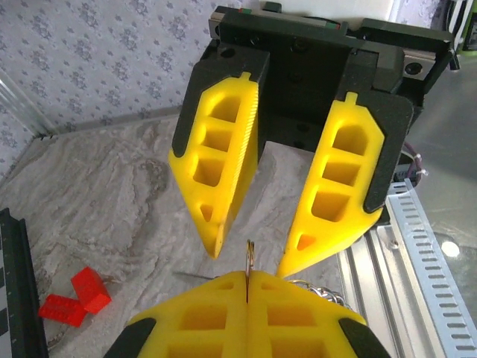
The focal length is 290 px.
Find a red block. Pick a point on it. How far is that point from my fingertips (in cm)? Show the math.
Where the fingertips would meet: pixel (246, 289), depth ≈ 9.3 cm
Red block: pixel (92, 292), depth ≈ 41.2 cm
Forward = object depth - fingertip depth = 41.2 - 9.3 = 31.9 cm
Right of the fingertips ≈ -21.5 cm
Down from the fingertips ≈ 12.6 cm
Straight-line distance = √(forward² + right² + down²) = √(31.9² + (-21.5)² + 12.6²) = 40.5 cm
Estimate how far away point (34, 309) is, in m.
0.434
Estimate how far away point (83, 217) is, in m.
0.550
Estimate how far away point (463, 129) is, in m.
0.489
